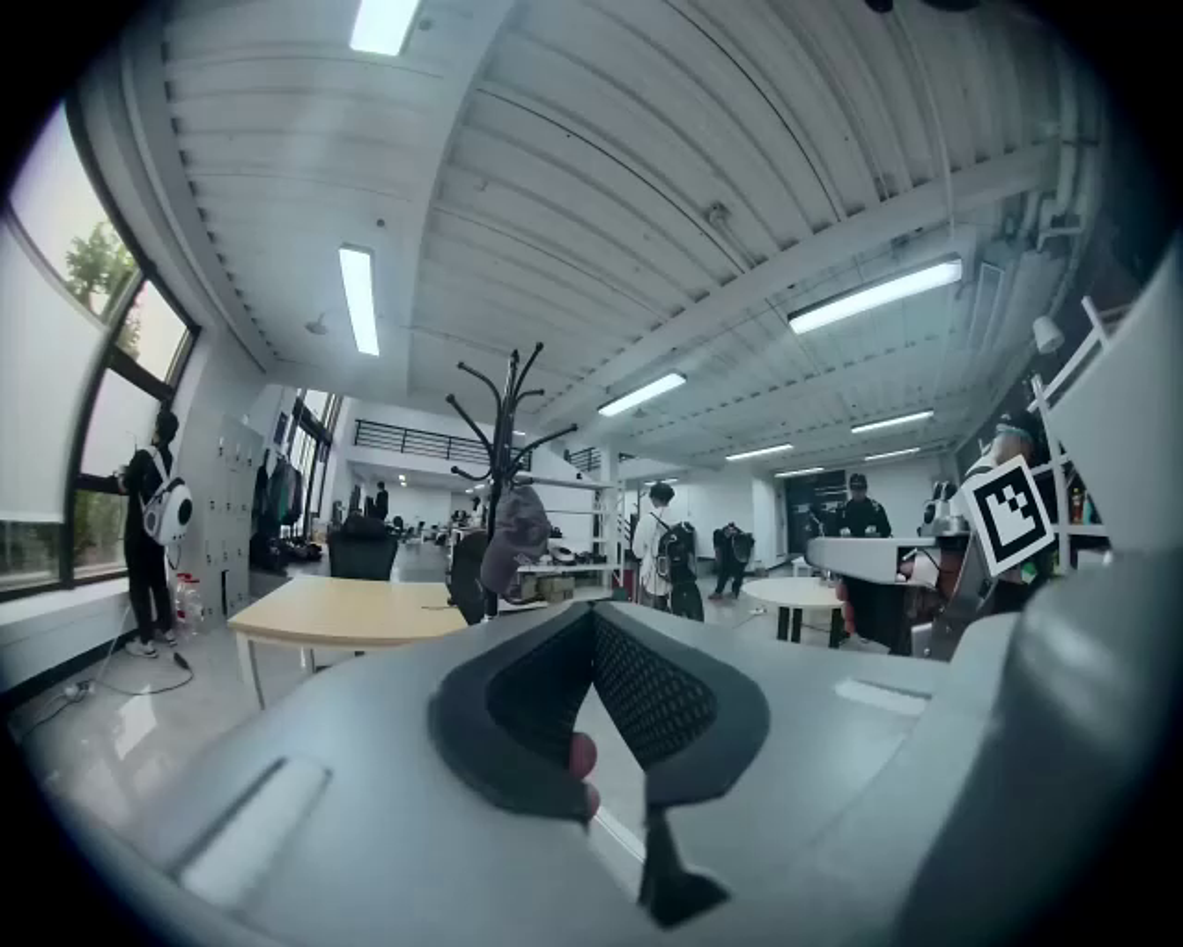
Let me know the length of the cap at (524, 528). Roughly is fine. Maybe 264 millimetres.
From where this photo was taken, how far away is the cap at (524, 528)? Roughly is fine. The camera is 657 millimetres from the cap at (524, 528).
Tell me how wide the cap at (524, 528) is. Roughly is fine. The cap at (524, 528): about 134 millimetres.
